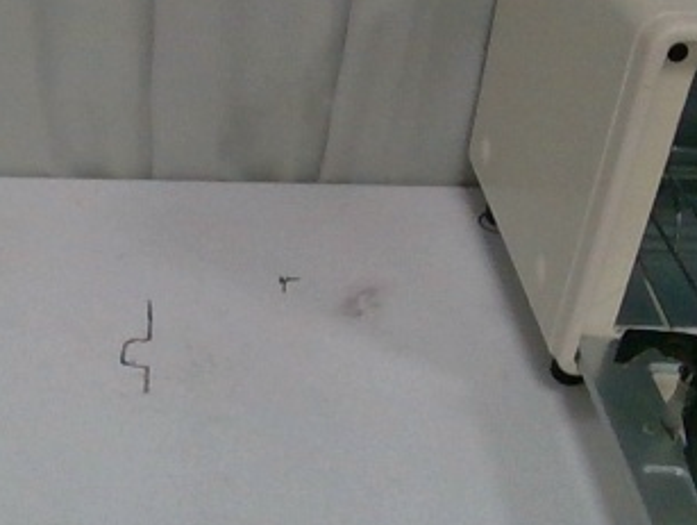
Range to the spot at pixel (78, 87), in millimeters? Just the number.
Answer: 554
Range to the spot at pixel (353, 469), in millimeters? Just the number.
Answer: 438
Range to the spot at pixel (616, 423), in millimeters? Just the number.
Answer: 407
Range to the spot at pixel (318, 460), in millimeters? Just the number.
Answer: 439
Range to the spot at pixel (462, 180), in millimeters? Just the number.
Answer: 634
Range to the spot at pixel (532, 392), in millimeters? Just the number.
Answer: 492
